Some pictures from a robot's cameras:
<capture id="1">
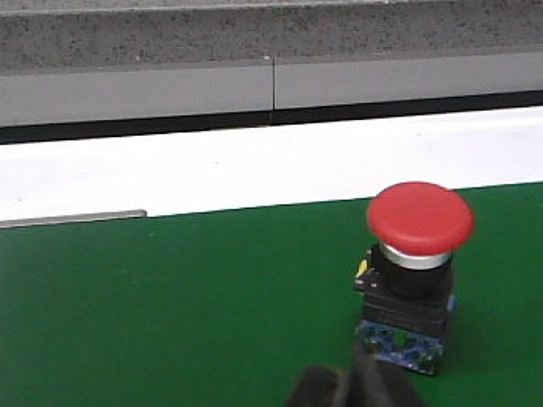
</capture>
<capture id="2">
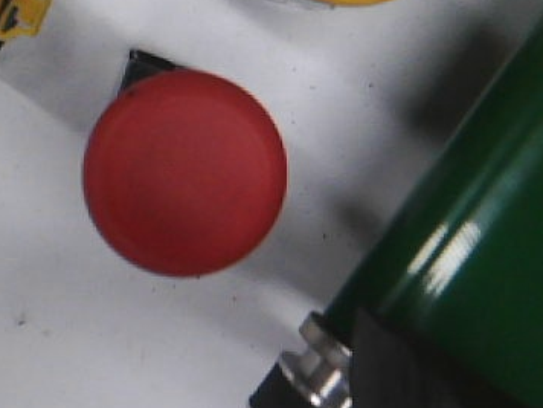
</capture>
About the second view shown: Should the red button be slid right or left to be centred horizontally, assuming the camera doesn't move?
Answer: Right.
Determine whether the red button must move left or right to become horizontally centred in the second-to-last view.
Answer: Left.
